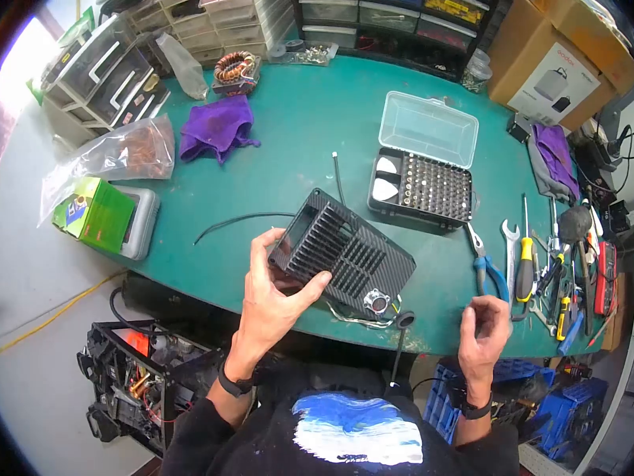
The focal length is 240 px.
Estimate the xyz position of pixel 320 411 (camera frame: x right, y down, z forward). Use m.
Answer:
(0.002, 0.224, 0.258)

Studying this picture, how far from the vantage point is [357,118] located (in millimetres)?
390

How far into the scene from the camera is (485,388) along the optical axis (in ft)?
0.824

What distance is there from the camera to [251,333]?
10.60 inches

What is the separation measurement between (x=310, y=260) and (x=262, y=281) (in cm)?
5.9

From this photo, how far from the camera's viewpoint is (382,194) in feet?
1.059

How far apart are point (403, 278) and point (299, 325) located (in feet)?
0.521

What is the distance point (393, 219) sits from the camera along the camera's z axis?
34.7 cm

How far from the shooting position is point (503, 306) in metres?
0.236

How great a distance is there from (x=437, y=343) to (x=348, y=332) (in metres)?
0.140

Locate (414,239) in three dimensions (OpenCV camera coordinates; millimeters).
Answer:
(143, 1, 340)

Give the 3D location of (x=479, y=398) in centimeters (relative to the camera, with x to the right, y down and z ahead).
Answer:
(24.7, 24.7, 25.0)

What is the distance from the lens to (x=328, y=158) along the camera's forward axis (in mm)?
375

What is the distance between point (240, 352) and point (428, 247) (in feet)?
0.991

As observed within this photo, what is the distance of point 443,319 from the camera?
1.042 feet

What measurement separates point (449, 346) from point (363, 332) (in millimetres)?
143

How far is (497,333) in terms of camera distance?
0.758 feet
